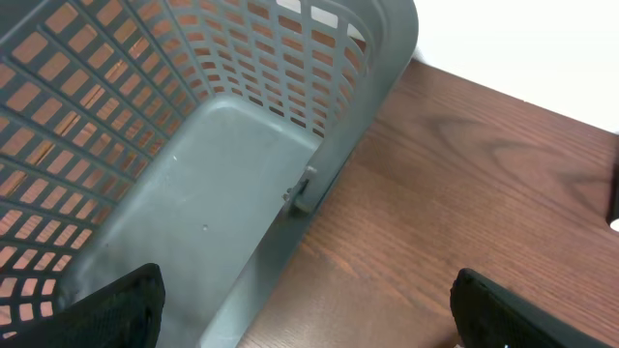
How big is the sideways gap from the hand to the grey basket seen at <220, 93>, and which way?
left by 0.135 m
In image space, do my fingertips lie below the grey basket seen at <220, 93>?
yes
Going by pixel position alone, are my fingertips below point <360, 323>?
no
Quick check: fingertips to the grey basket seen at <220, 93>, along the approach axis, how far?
0.393 m
